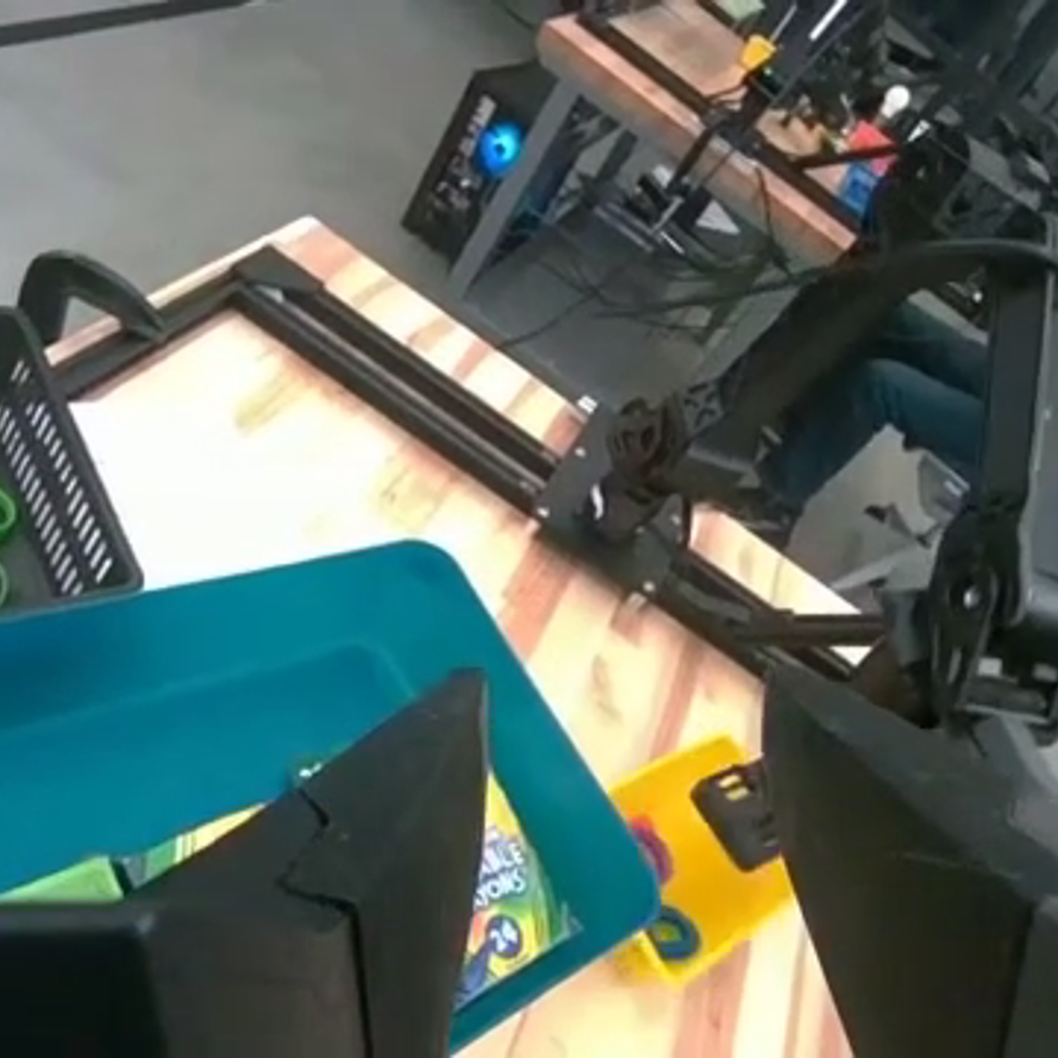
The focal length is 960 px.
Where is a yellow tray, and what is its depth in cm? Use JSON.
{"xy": [730, 897], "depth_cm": 61.8}
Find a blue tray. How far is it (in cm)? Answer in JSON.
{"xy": [4, 747], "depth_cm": 34.1}
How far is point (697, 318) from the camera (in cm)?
284.2
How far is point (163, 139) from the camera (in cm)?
242.5
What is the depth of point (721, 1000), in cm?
59.4
